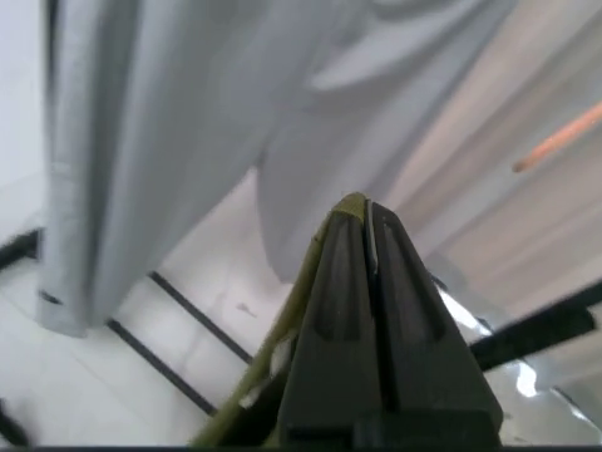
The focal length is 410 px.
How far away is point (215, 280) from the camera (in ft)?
3.537

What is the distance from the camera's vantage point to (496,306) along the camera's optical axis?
4.348 feet

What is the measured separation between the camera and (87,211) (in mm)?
465

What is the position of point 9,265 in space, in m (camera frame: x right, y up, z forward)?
(-0.604, -0.082, 0.871)

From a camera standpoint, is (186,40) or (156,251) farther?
(156,251)

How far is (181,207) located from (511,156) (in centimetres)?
86.7

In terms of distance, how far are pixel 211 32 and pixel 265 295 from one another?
33.00 inches

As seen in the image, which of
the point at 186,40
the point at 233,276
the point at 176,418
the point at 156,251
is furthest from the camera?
the point at 233,276

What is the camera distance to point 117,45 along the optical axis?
0.340 meters

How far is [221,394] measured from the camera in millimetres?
927

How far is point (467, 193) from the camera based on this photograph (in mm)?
1130

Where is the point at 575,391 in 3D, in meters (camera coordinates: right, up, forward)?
(0.925, -0.558, 1.295)

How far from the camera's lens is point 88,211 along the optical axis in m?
0.466

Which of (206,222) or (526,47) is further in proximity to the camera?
(206,222)

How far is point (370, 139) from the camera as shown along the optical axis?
0.549m

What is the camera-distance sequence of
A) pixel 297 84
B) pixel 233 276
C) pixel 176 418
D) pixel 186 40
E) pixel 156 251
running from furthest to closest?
pixel 233 276
pixel 176 418
pixel 156 251
pixel 297 84
pixel 186 40

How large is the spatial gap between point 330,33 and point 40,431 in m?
0.831

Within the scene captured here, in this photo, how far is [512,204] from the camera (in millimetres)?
1099

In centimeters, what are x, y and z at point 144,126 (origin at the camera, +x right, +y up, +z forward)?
(-15.2, 9.8, 40.6)

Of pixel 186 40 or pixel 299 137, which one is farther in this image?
pixel 299 137

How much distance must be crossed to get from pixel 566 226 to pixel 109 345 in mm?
1172

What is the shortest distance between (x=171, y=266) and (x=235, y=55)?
75.4 centimetres

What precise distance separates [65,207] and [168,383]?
1.867 feet
